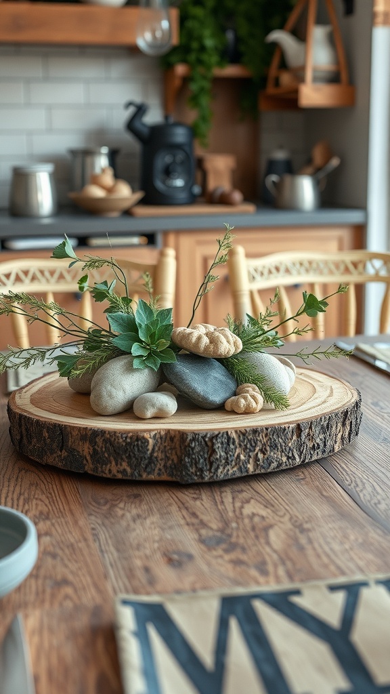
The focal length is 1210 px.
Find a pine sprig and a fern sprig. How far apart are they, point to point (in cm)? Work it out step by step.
Pine sprig: pixel (214, 263), depth ≈ 151.1 cm
Fern sprig: pixel (321, 353), depth ≈ 154.3 cm
Gap across the image ≈ 17.7 cm
Depth gap = 154.3 - 151.1 = 3.2 cm
Total distance = √(gap across the image² + depth gap²) = √(17.7² + 3.2²) = 18.0 cm
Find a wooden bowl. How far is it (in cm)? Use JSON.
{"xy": [106, 203], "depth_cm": 315.3}
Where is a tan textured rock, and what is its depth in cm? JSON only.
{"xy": [207, 341], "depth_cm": 149.0}
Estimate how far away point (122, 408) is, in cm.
149.5
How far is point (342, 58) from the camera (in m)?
3.330
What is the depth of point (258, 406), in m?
1.488
